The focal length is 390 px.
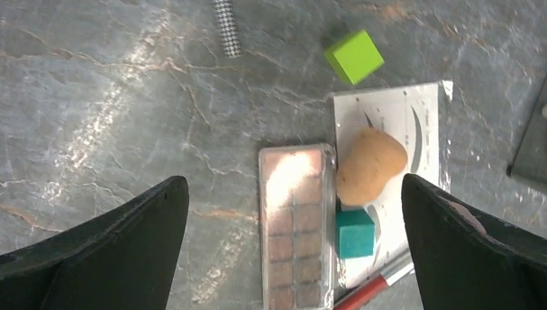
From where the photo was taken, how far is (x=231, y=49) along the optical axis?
0.237 m

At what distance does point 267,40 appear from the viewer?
0.810 ft

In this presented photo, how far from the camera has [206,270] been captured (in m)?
0.282

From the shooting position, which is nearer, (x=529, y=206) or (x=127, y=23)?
(x=127, y=23)

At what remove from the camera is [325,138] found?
27.1cm

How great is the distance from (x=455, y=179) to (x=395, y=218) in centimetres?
5.8

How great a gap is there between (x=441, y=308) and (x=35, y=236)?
245mm

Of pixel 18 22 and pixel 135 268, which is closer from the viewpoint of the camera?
pixel 135 268

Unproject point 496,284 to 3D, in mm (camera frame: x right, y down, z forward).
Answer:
(45, 26, 77)

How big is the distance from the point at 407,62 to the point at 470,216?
0.192 meters

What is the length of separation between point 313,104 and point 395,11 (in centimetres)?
8.5

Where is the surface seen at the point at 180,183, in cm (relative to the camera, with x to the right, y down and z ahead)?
(-3.3, 1.0, 14.3)

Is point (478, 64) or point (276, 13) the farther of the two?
point (478, 64)

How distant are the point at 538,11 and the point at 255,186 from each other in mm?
248

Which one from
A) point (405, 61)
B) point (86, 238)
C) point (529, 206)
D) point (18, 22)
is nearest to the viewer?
point (86, 238)

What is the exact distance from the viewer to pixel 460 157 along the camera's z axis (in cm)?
29.5

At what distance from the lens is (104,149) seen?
0.814 feet

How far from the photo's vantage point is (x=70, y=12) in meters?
0.225

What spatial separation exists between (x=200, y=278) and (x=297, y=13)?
0.634 ft

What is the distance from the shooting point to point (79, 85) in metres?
0.236

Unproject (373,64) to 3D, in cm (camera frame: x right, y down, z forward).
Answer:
(6.3, -5.7, 23.8)

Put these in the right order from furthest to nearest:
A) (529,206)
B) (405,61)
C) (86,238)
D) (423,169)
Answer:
(529,206) → (423,169) → (405,61) → (86,238)

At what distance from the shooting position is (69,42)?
22.9 cm
